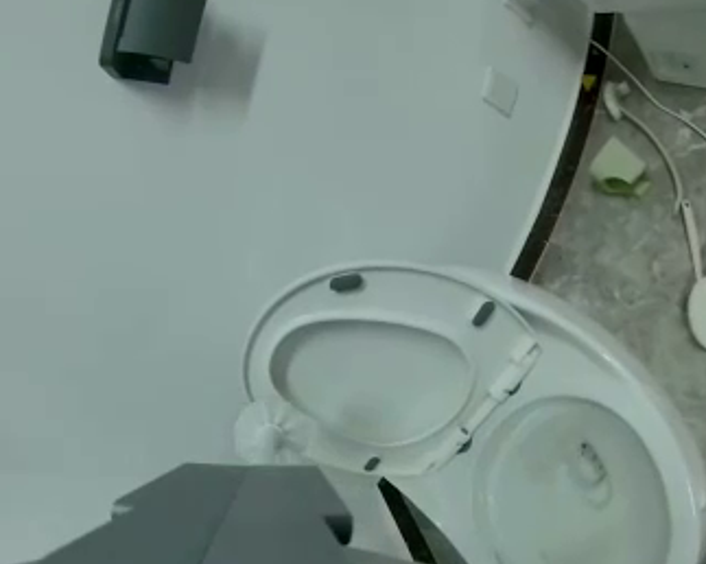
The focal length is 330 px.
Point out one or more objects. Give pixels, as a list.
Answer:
- bowl (586, 482)

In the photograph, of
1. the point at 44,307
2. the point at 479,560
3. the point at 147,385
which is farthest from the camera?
the point at 147,385

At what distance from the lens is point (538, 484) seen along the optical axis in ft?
1.899

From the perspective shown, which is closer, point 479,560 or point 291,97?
point 479,560

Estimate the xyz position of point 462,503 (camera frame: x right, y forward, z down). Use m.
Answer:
(0.236, 0.554, 0.397)

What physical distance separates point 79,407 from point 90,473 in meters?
0.238

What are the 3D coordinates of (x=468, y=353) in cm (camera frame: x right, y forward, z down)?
(18.7, 53.5, 10.4)

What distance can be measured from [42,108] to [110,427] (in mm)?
796

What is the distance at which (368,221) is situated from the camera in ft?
2.515

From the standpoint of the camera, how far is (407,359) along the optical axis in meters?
0.561

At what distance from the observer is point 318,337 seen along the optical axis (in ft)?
1.714

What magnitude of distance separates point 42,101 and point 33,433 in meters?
0.865

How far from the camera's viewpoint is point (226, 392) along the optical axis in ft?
2.513

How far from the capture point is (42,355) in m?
0.549

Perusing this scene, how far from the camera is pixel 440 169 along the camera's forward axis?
2.586 ft

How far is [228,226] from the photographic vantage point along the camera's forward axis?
0.673m

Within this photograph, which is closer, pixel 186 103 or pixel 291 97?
pixel 186 103

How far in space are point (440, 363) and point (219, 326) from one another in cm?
48.0
